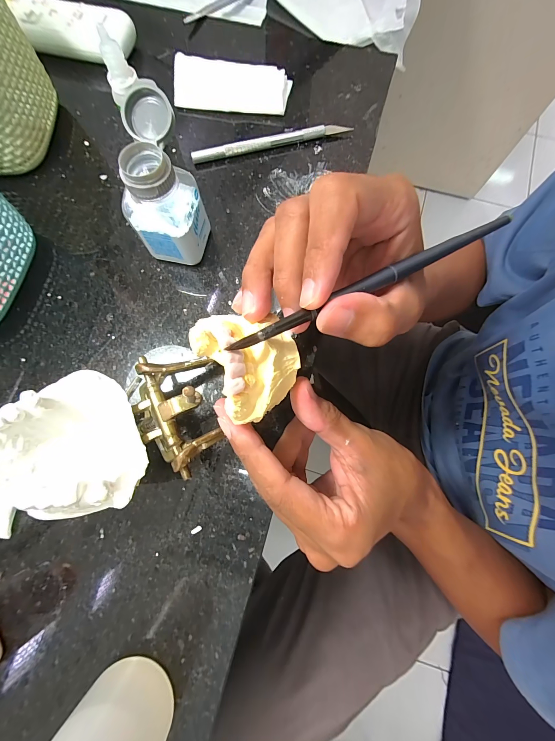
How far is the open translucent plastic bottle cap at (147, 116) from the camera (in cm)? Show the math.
Opposite edges: (148, 79), (148, 142)
Actual span across the line of sight ≈ 3.7 cm
Apparent span = 142 - 79 = 63 px
Focal length ≈ 280 px
Distance from the camera = focal length × actual span / apparent span = 280 × 3.7 / 63 = 16.4 cm
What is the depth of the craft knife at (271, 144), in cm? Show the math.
Opposite edges: (191, 158), (346, 127)
Actual span across the line of sight ≈ 13.6 cm
Apparent span = √((346 - 191)² + (158 - 127)²) = 158 px
Distance from the camera = focal length × actual span / apparent span = 280 × 13.6 / 158 = 24.1 cm
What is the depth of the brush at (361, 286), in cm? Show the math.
Opposite edges: (227, 349), (511, 221)
Actual span across the line of sight ≈ 14.6 cm
Apparent span = √((511 - 227)² + (349 - 221)²) = 312 px
Distance from the camera = focal length × actual span / apparent span = 280 × 14.6 / 312 = 13.1 cm
